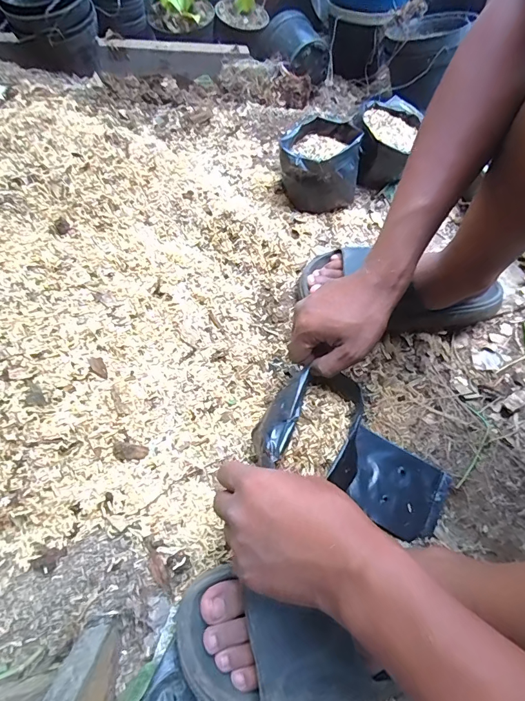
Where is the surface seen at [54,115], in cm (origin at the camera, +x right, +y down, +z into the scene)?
(-26.8, -30.2, 50.9)

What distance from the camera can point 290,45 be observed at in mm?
833

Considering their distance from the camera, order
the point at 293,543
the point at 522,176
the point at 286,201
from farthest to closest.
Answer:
the point at 286,201 → the point at 522,176 → the point at 293,543

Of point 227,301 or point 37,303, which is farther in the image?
point 227,301

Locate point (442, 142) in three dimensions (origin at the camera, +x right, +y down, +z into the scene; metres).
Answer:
(0.152, -0.175, 0.334)

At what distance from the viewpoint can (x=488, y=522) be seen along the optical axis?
0.448 metres

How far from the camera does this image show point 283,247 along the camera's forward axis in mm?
544

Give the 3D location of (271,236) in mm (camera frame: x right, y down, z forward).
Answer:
(12, -161, 560)

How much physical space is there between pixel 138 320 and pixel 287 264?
0.216 m

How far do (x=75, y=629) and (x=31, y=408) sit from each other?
0.184 meters

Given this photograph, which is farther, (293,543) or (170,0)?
(170,0)

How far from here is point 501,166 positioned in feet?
1.120

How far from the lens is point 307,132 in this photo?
0.603 m

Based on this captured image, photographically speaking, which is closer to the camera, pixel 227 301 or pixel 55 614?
pixel 55 614

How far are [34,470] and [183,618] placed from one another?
0.180 meters

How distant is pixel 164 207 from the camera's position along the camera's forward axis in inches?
21.18

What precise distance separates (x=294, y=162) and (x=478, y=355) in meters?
0.373

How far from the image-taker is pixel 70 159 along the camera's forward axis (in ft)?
1.574

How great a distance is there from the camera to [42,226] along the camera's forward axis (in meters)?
0.449

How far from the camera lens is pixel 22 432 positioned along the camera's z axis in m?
0.342

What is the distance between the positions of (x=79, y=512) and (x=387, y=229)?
382 mm

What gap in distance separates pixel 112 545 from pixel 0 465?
12.0cm

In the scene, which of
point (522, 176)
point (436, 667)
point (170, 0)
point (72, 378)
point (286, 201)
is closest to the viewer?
point (436, 667)
